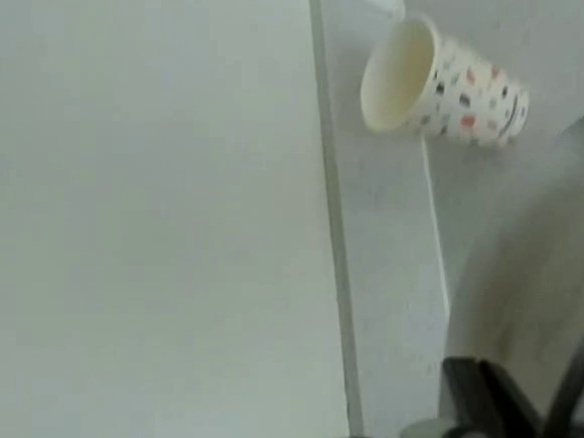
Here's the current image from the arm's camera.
Q1. gripper aperture needed for the patterned paper cup in millimeters?
A1. 71 millimetres

Q2. Tell me how far into the scene the patterned paper cup sits, measured from the camera. Report lengths in millimeters.
A2. 539 millimetres

Q3. Okay, and how long is the patterned paper cup in millimeters?
A3. 131 millimetres

